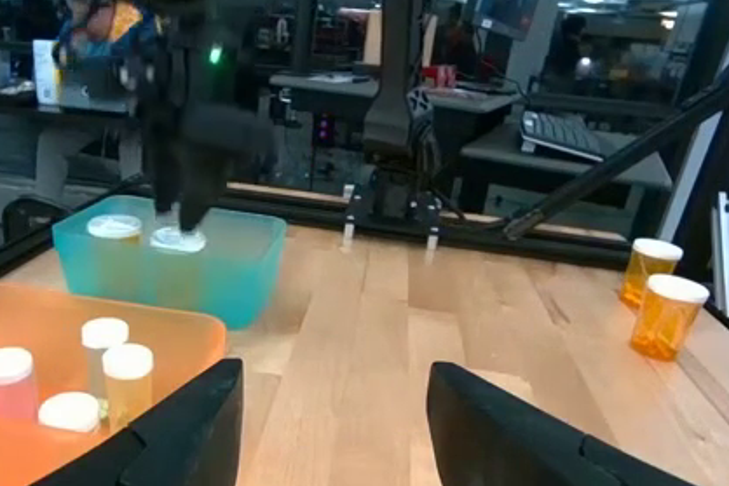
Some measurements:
<question>lateral delta fingertips to the teal bin at pixel (210, 277)
I need it in cm. Format: JSON Use signs: + is left.</question>
<answer>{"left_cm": 7.4}</answer>
